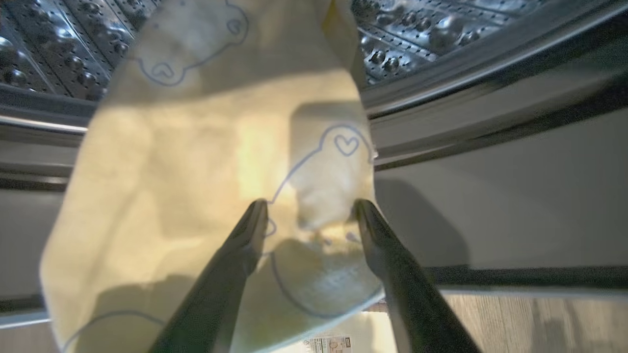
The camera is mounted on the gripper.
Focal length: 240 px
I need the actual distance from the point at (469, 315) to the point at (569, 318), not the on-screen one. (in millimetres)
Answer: Approx. 188 mm.
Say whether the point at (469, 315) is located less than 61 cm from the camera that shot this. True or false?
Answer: True.
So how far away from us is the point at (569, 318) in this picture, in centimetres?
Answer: Approx. 39.9 cm.
